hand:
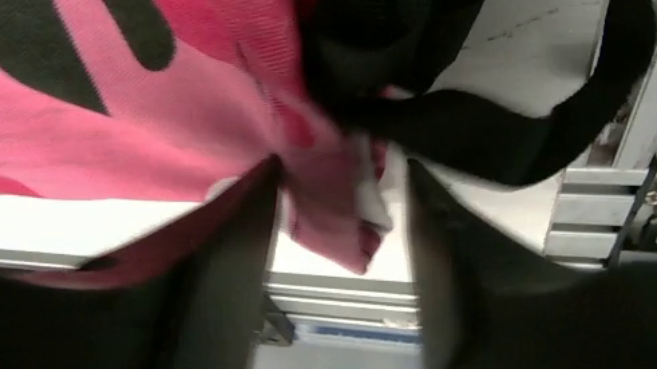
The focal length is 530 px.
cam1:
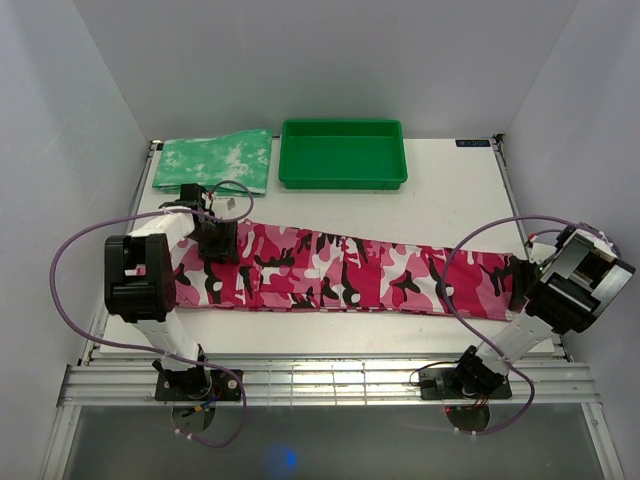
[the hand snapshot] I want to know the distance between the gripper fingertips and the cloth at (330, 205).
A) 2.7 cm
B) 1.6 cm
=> B
